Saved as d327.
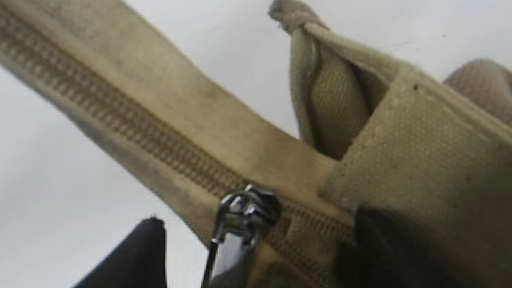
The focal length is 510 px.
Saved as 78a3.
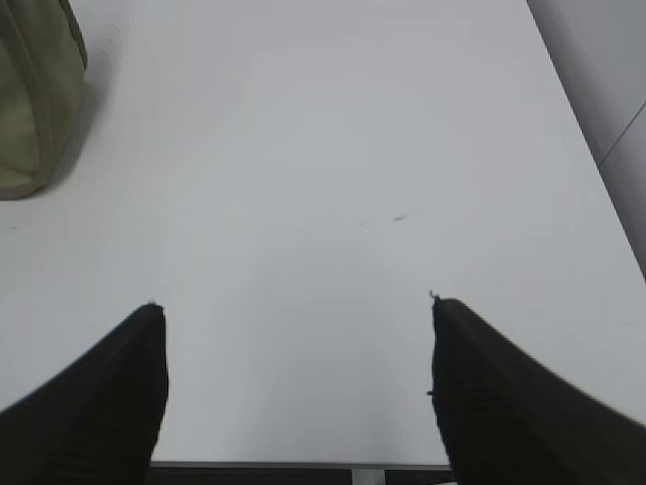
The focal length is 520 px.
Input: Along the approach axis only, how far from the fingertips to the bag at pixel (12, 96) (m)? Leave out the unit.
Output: 0.295
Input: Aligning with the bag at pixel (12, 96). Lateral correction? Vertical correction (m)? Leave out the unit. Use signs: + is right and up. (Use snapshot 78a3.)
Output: (-0.204, 0.008)
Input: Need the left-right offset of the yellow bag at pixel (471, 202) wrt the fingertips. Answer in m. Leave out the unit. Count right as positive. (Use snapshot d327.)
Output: 0.046
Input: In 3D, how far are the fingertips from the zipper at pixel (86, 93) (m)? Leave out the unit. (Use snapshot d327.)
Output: 0.054
